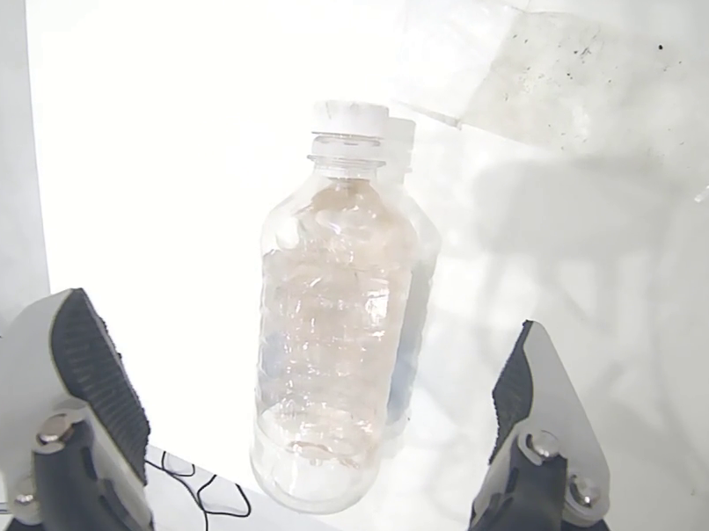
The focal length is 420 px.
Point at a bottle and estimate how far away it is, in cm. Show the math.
Pixel: (310, 338)
Edges: (294, 508), (362, 104)
Apparent size = √((362 − 294)² + (508 − 104)²) = 410 px
True size ≈ 17.2 cm
Depth = focal length × true size / apparent size = 420 × 17.2 / 410 = 17.6 cm
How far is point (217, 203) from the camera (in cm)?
23.4
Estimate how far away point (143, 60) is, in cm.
22.3
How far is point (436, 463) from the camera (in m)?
0.23
